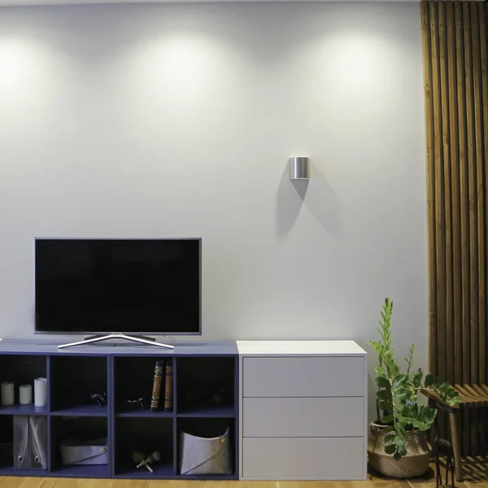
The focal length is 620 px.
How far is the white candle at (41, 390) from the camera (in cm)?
349.6
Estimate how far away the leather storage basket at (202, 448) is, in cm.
337.3
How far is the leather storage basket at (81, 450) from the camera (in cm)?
349.6
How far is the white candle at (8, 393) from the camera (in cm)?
355.1
